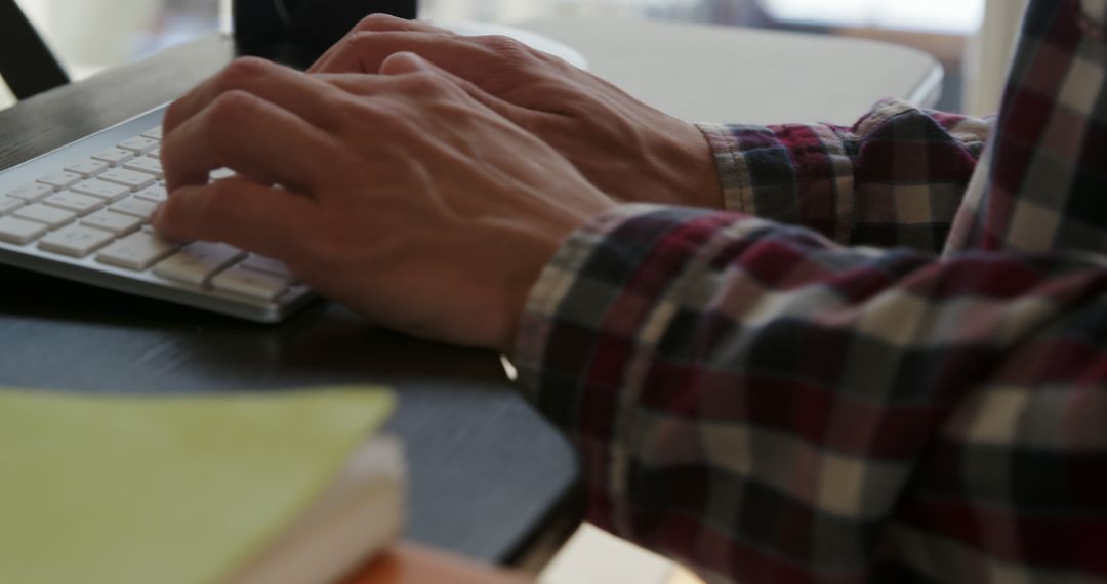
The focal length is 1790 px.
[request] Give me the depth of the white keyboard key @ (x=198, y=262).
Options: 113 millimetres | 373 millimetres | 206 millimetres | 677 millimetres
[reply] 373 millimetres
